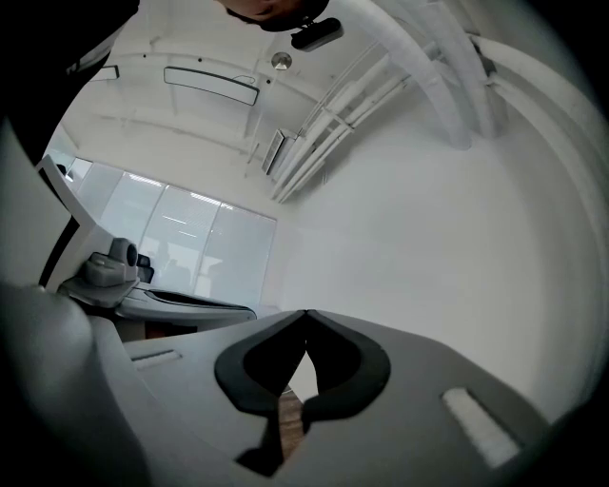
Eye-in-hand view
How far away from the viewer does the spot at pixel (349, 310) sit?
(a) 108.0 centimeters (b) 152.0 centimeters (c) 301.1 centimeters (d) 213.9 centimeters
a
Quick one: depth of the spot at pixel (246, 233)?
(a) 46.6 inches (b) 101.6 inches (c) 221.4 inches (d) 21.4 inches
b
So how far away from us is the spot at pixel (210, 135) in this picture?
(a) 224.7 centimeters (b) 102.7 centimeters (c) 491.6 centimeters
a
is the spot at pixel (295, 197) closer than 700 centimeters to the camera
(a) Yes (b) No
a
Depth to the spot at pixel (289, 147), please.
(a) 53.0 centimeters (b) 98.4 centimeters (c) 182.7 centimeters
c
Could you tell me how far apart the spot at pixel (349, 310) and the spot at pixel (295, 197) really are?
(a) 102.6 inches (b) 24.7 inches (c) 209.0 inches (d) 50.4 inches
a
